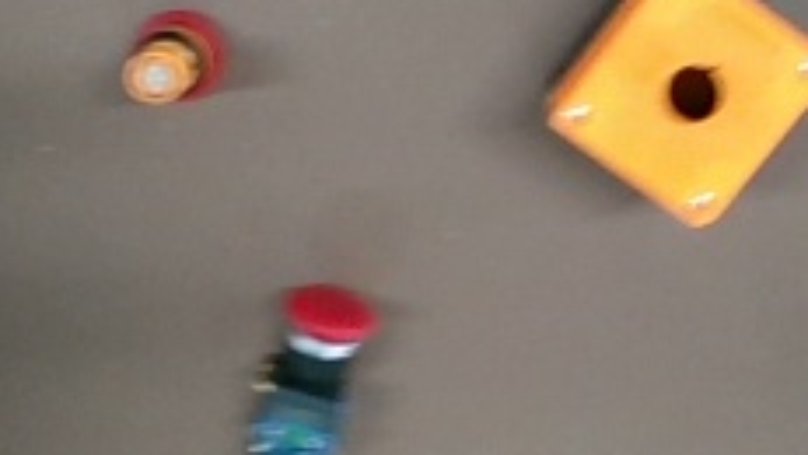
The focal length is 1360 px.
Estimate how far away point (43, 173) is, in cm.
58.6
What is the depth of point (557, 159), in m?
0.569
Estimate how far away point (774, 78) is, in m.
0.493
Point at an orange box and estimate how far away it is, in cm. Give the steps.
Pixel: (694, 78)
Edge pixels: (622, 177), (754, 0)
Size in pixels = sqrt((754 - 622)**2 + (177 - 0)**2) = 221 px
Physical size ~ 8.0 cm
Depth = focal length * physical size / size in pixels = 1360 * 8.0 / 221 = 49.2 cm
